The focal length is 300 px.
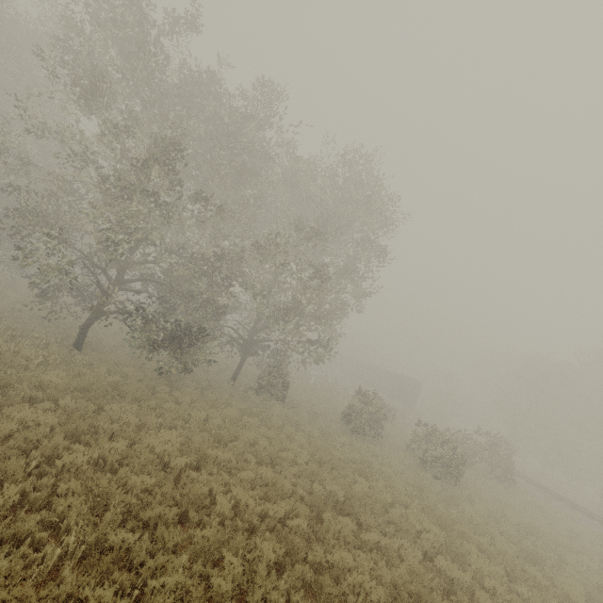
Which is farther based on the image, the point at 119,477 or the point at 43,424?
the point at 43,424

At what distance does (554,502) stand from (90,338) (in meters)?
33.2

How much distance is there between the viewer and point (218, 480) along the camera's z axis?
329 inches

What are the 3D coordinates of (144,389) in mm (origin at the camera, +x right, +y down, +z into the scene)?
(-6736, 3782, 12945)

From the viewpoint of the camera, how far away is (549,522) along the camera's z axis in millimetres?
16781

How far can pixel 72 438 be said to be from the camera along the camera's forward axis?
8.17m

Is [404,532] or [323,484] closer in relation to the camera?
[404,532]

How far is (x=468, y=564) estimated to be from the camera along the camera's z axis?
9.26m

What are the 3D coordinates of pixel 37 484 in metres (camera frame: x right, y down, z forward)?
(-5.24, 3.63, 5.97)

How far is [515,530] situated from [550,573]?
291 cm

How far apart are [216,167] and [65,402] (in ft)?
39.6

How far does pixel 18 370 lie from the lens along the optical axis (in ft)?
35.1

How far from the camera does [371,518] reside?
9086 mm

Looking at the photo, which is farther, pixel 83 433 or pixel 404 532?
pixel 404 532

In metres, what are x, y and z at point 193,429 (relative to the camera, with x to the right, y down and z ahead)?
(-4.00, 4.73, 11.17)

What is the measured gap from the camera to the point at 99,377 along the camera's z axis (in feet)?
42.4

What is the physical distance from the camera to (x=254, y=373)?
89.1 ft

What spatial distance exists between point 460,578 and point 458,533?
165 inches

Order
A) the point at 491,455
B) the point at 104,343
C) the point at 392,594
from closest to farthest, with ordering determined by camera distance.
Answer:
1. the point at 392,594
2. the point at 104,343
3. the point at 491,455

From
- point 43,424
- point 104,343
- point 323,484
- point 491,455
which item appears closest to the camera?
point 43,424

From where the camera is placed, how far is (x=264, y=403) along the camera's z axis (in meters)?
18.3
